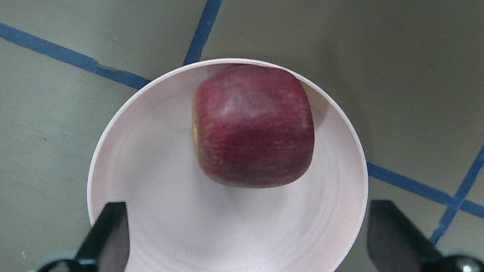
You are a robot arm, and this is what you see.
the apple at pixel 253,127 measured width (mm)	69
